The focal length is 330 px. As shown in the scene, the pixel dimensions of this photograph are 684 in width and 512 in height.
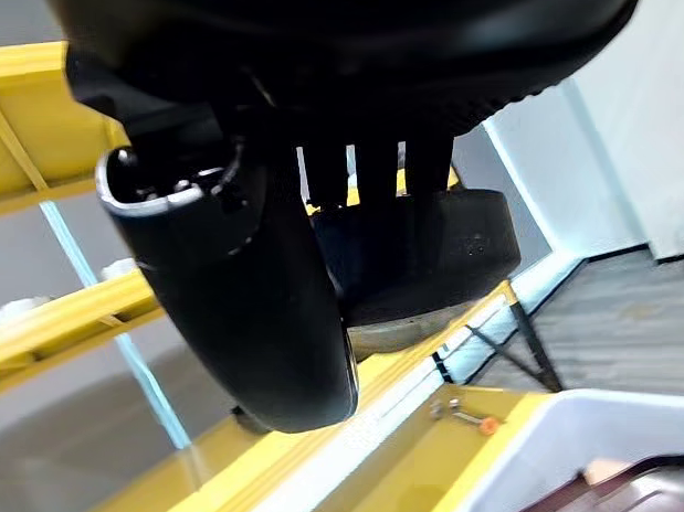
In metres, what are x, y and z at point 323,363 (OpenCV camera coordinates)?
(-0.004, 0.024, 0.074)

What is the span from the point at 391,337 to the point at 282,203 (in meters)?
0.058

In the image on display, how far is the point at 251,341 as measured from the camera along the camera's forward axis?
6.7 centimetres

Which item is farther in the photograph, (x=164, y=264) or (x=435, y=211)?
(x=435, y=211)

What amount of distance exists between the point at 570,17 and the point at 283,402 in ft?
0.275

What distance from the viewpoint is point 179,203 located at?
5.4cm

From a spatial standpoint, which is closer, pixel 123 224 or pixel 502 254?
pixel 123 224

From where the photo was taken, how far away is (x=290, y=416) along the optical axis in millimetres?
78

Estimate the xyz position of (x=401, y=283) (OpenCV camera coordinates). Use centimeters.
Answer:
(1.5, 0.7, 8.3)

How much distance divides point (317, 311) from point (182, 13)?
5.3 cm

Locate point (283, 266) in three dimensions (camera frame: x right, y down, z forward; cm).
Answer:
(-1.1, 0.2, 6.3)

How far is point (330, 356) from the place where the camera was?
0.246ft

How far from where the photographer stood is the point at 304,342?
70 millimetres

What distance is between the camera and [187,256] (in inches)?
2.30

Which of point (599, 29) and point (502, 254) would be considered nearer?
point (599, 29)

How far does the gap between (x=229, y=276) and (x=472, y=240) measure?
0.059 meters

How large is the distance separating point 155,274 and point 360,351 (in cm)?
7.0

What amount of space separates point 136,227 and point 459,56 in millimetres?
57

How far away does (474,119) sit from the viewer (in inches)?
2.70

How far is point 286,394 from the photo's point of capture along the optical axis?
7.3 cm

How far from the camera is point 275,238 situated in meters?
0.062
